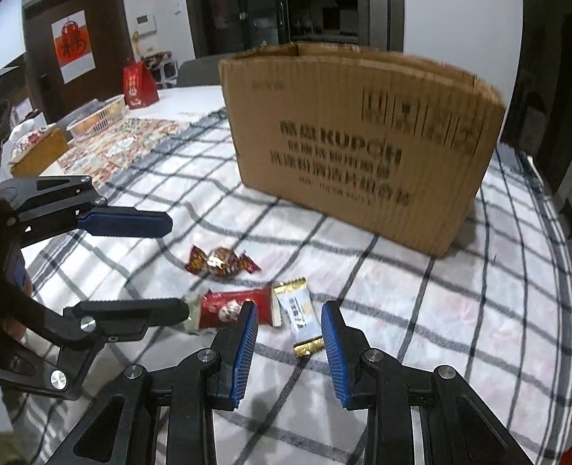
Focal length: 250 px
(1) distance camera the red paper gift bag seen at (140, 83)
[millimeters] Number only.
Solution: 666
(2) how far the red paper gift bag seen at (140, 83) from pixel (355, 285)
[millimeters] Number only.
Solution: 945
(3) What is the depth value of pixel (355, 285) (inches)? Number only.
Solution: 7.6
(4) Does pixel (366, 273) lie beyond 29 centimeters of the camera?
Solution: No.
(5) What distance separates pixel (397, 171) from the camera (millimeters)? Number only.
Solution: 167
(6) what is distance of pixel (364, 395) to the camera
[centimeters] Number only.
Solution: 6.2
